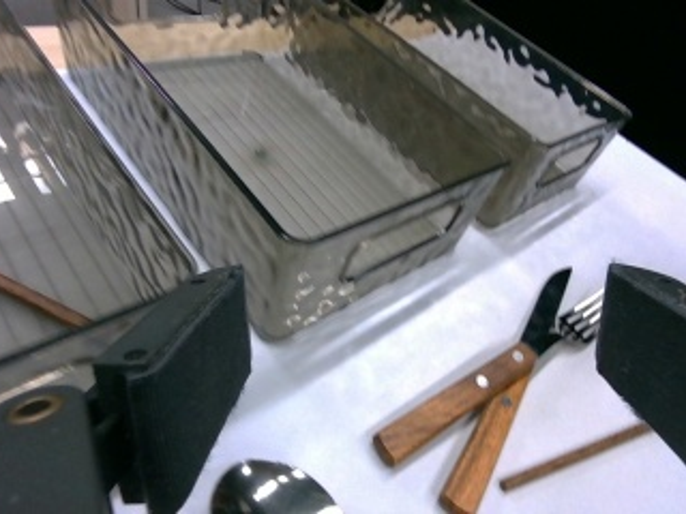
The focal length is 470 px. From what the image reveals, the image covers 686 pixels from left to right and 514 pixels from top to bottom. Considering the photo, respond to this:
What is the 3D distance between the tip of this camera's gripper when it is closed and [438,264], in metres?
0.190

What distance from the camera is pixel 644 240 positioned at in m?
0.375

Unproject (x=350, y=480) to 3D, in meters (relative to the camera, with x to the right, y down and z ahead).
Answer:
(0.003, 0.095, 0.197)

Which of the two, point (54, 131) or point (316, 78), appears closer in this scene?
point (54, 131)

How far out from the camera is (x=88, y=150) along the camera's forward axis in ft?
0.668

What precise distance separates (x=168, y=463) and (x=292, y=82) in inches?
14.70

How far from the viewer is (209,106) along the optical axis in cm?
34.7

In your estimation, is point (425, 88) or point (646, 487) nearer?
point (646, 487)

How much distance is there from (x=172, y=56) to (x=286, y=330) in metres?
0.263

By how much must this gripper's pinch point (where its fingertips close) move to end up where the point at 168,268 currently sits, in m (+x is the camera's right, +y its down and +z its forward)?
(-0.084, -0.003, 0.066)

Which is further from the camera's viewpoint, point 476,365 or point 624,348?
point 476,365

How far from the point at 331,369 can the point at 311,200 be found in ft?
0.396

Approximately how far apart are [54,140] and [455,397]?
23.8 centimetres

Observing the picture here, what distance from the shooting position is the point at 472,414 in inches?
9.08

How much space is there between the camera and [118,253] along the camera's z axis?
0.750 ft

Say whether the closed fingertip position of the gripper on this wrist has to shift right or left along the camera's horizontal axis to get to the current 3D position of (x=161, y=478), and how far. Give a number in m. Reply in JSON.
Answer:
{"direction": "left", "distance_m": 0.046}

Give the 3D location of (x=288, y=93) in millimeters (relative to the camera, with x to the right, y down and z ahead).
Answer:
(-44, -135, 387)

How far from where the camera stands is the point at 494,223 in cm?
32.7

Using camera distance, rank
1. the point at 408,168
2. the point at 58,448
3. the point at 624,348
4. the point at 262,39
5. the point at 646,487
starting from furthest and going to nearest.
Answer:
the point at 262,39, the point at 408,168, the point at 646,487, the point at 624,348, the point at 58,448

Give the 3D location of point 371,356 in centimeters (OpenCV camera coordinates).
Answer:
(1.5, 5.2, 24.1)

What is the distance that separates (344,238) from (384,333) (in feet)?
0.270

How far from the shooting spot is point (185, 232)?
0.263m

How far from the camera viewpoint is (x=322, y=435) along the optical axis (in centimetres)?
20.8

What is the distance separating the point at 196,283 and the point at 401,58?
0.948 feet

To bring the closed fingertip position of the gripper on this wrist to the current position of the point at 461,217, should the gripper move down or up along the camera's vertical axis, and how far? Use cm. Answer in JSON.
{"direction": "up", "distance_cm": 3.1}

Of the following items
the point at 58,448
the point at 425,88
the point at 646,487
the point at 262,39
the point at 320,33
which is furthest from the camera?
the point at 262,39

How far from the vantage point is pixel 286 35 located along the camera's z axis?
39.5cm
